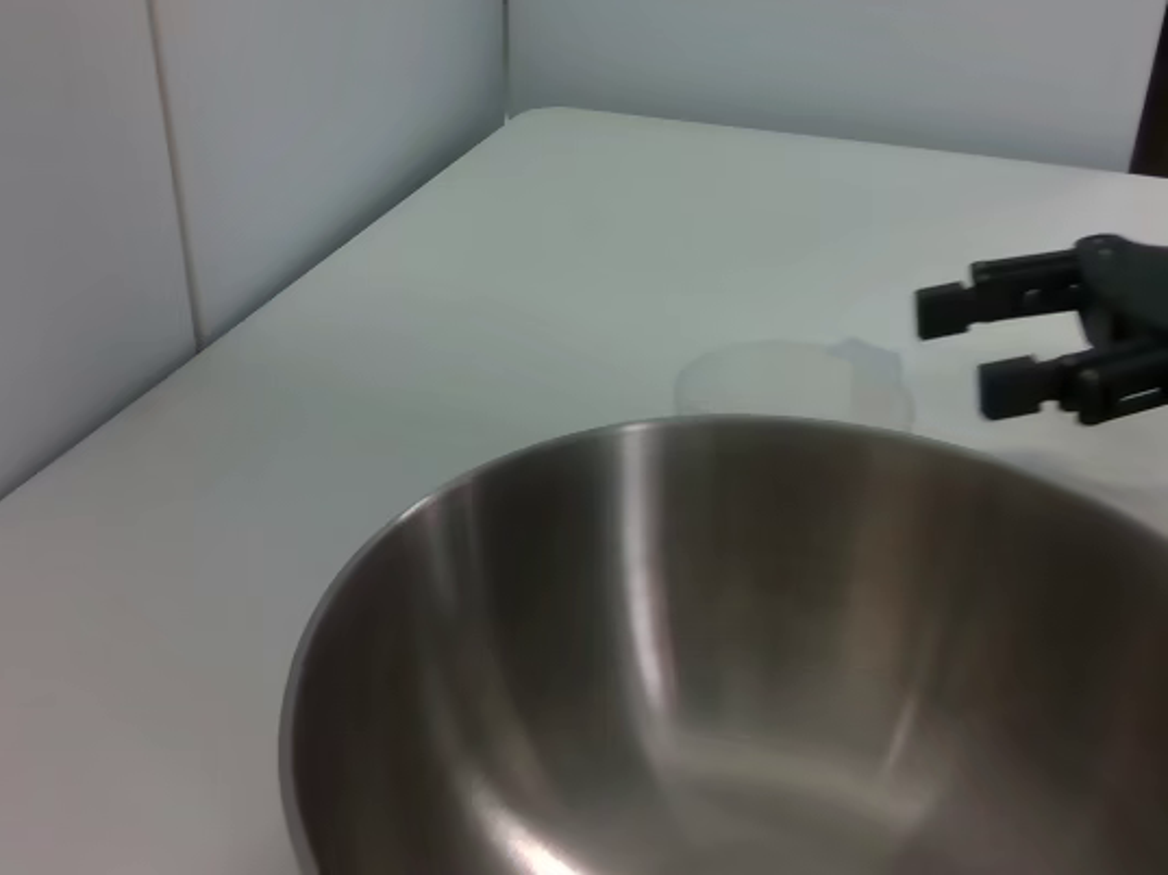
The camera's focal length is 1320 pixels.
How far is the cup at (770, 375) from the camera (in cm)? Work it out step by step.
Real span ~ 9.1 cm
Edge pixels: (685, 369), (910, 387)
Span in pixels = sqrt((910 - 685)**2 + (387 - 369)**2) = 226 px
Distance from the camera = focal length * real span / span in pixels = 1320 * 9.1 / 226 = 53.2 cm
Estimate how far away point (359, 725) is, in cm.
30.2
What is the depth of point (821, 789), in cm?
36.4
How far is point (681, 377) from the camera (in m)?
0.562
